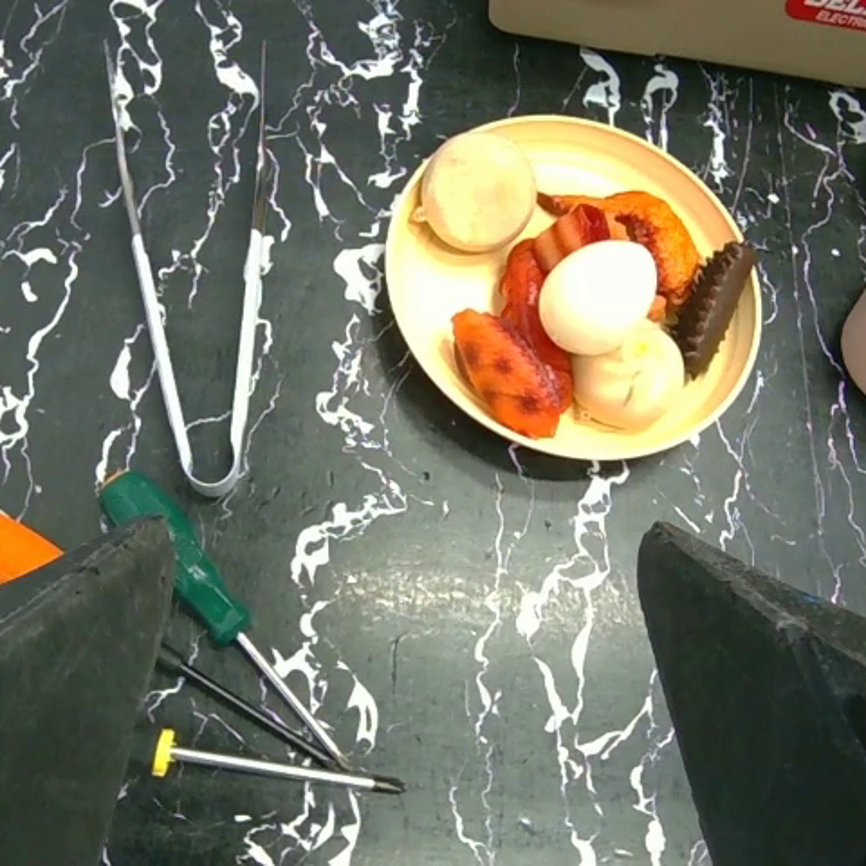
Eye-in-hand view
From the image, the width of the white egg near (601, 280) is estimated at 2.4 inches.
Going straight from the tan plate near (590, 157) to the white egg near (601, 280) covers 4.8 inches.
The tan plate near (590, 157) is at a depth of 17.2 inches.
The image puts the white egg near (601, 280) at a depth of 13.8 inches.
